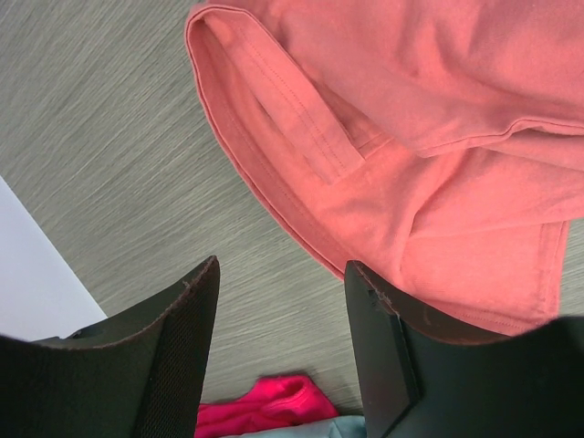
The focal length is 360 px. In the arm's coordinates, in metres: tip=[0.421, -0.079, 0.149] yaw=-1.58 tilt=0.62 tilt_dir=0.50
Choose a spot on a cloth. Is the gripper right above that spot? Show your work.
Cloth: at (406, 132)
Spot straight below the gripper: (345, 188)
Error right in the image ≈ 0.041 m
Error up in the image ≈ 0.046 m
Image right, in the arm's axes = (cos(yaw), sin(yaw)) = (cos(-1.58), sin(-1.58)) = (-0.009, -1.000)
Image up, in the arm's axes = (-sin(yaw), cos(yaw)) = (1.000, -0.009)
Move = error right * image right + error up * image up = 0.041 * (-0.009, -1.000) + 0.046 * (1.000, -0.009) = (0.046, -0.041) m
New position = tip + move = (0.421, -0.079) + (0.046, -0.041) = (0.467, -0.120) m
Distance to move = sqrt(0.046^2 + (-0.041)^2) = 0.062 m
Lined up (within 0.02 m)? 0.062 >= 0.02, so no
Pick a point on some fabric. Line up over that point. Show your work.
Fabric: at (345, 423)
Spot straight below the gripper: (345, 188)
Error right in the image ≈ 0.014 m
Error up in the image ≈ -0.223 m
Image right, in the arm's axes = (cos(yaw), sin(yaw)) = (cos(-1.58), sin(-1.58)) = (-0.009, -1.000)
Image up, in the arm's axes = (-sin(yaw), cos(yaw)) = (1.000, -0.009)
Move = error right * image right + error up * image up = 0.014 * (-0.009, -1.000) + (-0.223) * (1.000, -0.009) = (-0.223, -0.012) m
New position = tip + move = (0.421, -0.079) + (-0.223, -0.012) = (0.198, -0.091) m
Distance to move = sqrt((-0.223)^2 + (-0.012)^2) = 0.223 m
Lined up to begin with (within 0.02 m)? 0.223 >= 0.02, so no
